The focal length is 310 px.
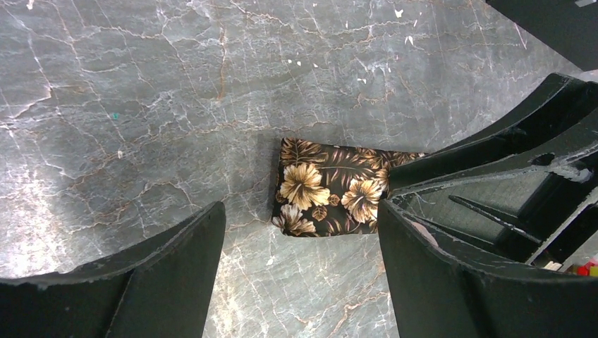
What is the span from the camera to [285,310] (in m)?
0.202

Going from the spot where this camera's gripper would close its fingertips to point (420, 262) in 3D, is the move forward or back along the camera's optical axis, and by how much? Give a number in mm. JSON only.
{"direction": "back", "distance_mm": 56}

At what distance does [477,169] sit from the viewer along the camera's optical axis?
0.539 feet

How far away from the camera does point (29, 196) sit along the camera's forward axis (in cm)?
13.0

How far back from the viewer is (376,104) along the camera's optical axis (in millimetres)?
245

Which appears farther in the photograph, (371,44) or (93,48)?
(371,44)

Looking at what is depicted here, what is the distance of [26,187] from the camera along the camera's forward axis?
0.426 feet

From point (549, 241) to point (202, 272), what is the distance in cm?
16.9

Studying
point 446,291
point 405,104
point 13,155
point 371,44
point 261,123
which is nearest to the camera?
point 446,291

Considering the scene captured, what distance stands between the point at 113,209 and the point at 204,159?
0.051 meters

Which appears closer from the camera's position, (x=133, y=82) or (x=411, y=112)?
(x=133, y=82)

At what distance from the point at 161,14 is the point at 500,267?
181 millimetres

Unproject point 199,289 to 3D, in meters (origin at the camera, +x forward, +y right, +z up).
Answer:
(0.111, -0.038, -0.044)

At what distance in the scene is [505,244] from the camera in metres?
0.174

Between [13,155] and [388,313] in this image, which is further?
[388,313]

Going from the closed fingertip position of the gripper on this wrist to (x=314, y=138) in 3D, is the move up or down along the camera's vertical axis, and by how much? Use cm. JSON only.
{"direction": "up", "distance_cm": 4.1}

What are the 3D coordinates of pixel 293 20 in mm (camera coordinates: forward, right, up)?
(202, -7, 100)

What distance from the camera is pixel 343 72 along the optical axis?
225 millimetres

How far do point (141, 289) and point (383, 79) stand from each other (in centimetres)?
23.0

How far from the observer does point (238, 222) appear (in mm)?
183

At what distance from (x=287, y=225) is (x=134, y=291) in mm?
113

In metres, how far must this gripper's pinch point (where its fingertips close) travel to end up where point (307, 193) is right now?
0.029

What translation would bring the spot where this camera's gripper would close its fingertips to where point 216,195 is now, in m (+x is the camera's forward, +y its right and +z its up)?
(0.026, -0.048, 0.004)

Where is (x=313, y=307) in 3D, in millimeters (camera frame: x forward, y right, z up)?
(214, 7, -97)

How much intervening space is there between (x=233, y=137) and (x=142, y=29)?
2.81 inches

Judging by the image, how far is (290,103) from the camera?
0.202 m

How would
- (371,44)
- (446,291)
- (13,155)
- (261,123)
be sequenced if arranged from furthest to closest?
1. (371,44)
2. (261,123)
3. (13,155)
4. (446,291)
